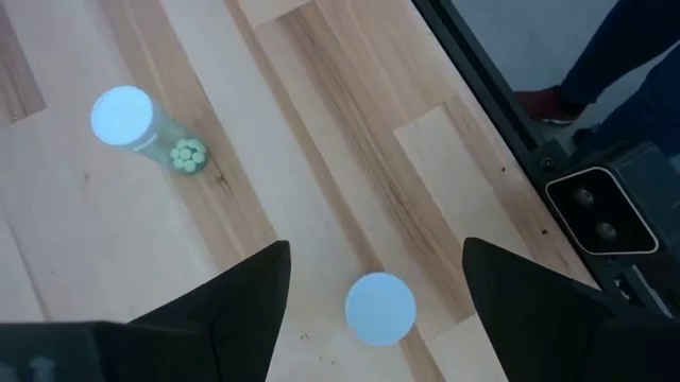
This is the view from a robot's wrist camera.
Grasp planning: width of the bottle in m? Tell me briefly.

About 0.022 m, judging by the image.

Estimate the physical length of the bottle from the picture. I need it in m. Tell me briefly.

Approximately 0.063 m.

